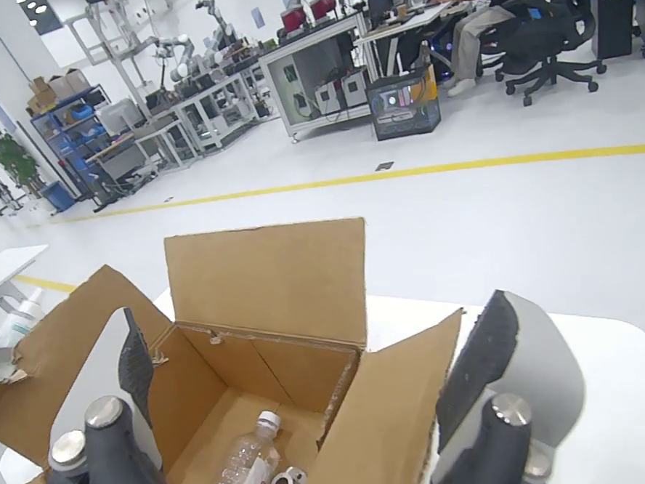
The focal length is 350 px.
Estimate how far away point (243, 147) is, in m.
4.550
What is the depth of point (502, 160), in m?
1.946
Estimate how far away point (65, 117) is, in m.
5.450
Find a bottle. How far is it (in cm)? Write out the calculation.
Location: (250, 465)
Edge pixels: (230, 451), (274, 469)
Size in the image = √((274 - 230)² + (469 - 451)²) = 48 px
True size ≈ 5.8 cm
Depth = focal length · true size / size in the image = 350 · 5.8 / 48 = 42.3 cm
